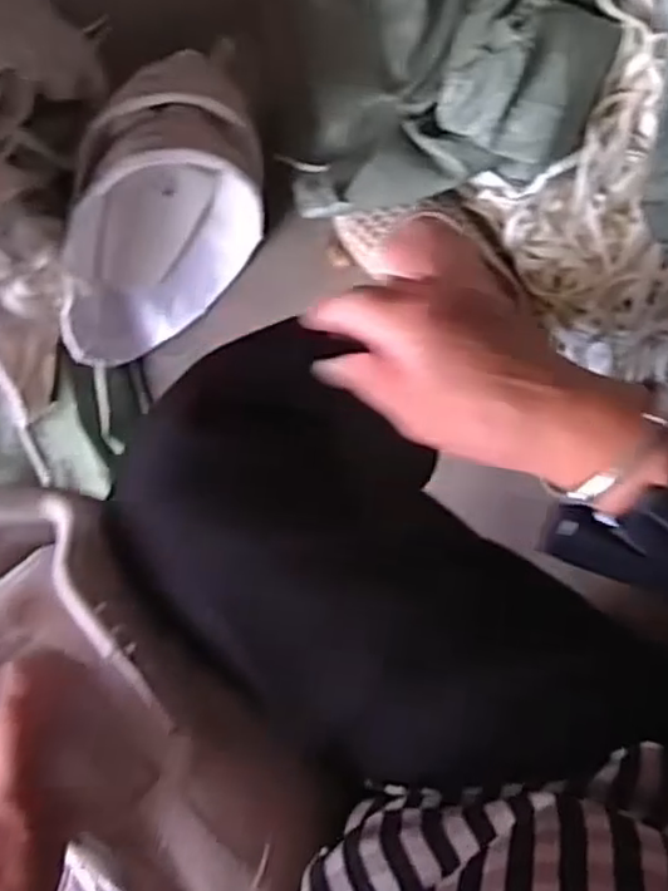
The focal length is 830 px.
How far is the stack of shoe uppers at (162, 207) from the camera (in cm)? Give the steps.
Opposite edges: (190, 49), (132, 362)
Actual size ≈ 27.9 cm
Size in the image = √((190 - 132)² + (362 - 49)²) = 318 px
Distance from the camera = focal length × actual size / size in the image = 830 × 27.9 / 318 = 72.8 cm
